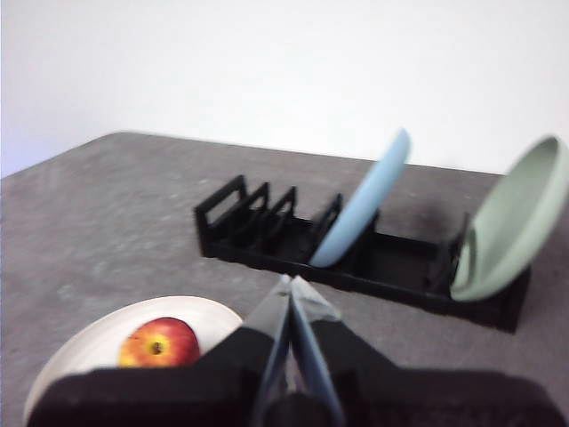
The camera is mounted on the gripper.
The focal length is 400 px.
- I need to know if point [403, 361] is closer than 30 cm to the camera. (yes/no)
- no
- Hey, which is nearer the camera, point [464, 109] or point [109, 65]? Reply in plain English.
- The closer one is point [464, 109].
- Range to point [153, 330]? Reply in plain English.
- The camera is 36.2 cm from point [153, 330].
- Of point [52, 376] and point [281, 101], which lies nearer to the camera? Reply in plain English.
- Closer: point [52, 376]
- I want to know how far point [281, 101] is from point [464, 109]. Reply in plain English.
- My estimate is 35.8 cm.
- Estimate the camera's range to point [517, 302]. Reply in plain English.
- Roughly 40.5 cm from the viewpoint.
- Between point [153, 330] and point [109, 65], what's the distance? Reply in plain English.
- Close to 84.7 cm.
